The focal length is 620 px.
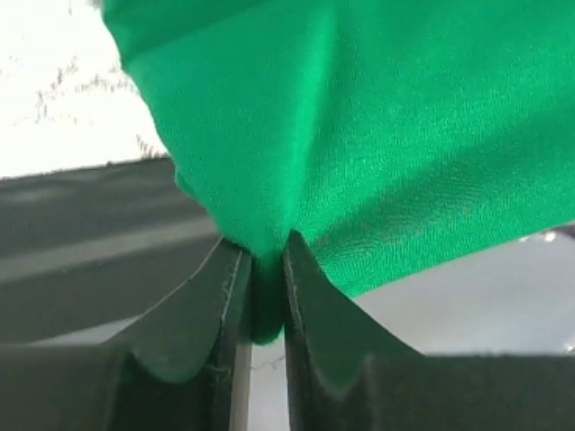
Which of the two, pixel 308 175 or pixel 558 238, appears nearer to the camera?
pixel 308 175

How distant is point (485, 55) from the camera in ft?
0.52

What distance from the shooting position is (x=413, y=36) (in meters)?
0.16

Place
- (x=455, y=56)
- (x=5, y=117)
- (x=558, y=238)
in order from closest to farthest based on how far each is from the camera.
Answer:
(x=455, y=56)
(x=5, y=117)
(x=558, y=238)

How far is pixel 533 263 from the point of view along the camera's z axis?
23.79 inches

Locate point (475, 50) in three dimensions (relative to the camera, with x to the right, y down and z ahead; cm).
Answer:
(4.9, -4.3, 15.9)

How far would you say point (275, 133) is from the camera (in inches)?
5.33

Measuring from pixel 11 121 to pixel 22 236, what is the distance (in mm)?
69

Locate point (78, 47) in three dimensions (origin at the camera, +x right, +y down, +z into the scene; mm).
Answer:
(-80, -64, 227)

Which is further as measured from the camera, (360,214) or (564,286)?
(564,286)

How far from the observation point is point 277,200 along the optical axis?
0.13 metres

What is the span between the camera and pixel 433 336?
2.053 feet

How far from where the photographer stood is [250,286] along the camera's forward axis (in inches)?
5.21

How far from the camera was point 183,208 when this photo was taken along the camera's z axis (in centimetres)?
32.1

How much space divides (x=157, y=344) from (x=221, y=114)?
0.244 ft

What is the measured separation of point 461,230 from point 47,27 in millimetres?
162

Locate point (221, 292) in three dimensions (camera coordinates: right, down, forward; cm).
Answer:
(-1.1, 1.2, 10.1)

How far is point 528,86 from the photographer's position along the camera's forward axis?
6.23 inches

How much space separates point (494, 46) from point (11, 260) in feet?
0.78

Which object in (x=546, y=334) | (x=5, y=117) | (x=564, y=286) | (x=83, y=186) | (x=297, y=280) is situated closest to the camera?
(x=297, y=280)

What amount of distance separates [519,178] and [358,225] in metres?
0.04

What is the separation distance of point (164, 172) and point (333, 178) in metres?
0.17

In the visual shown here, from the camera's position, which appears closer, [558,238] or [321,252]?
[321,252]
